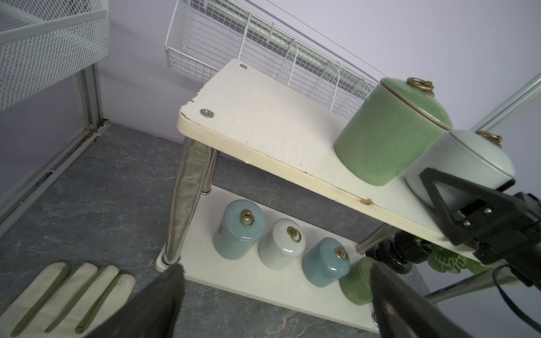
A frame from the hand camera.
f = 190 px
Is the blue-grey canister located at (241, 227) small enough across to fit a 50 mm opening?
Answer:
no
